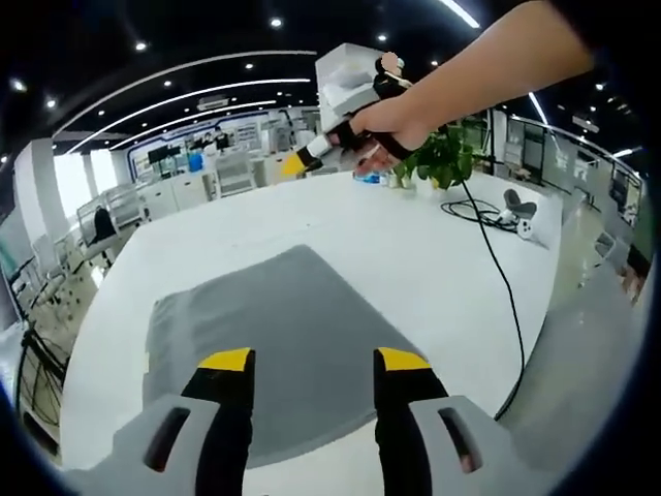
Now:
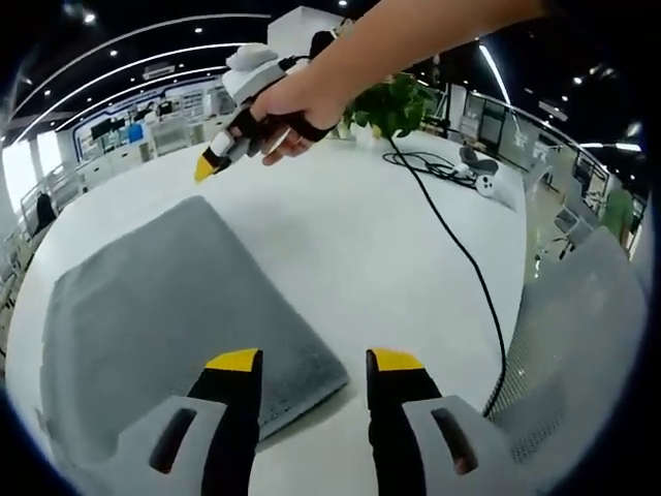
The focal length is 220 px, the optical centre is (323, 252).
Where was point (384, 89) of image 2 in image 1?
[440, 144]
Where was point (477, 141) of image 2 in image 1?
[521, 167]
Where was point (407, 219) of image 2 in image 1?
[462, 267]
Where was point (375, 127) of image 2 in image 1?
[433, 179]
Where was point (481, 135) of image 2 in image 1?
[525, 161]
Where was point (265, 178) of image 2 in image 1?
[351, 229]
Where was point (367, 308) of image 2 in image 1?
[438, 330]
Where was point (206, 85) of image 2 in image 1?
[258, 118]
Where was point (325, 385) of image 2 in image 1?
hidden
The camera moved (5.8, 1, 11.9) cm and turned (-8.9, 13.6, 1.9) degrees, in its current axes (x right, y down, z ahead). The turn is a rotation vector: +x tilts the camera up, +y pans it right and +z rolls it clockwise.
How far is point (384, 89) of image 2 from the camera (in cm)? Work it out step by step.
In image 1: (440, 144)
Lens distortion: too large to triangulate
Depth by eye ≈ 51.7 cm
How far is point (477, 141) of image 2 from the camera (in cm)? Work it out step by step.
In image 1: (521, 167)
Lens distortion: too large to triangulate
Depth by eye ≈ 474.9 cm
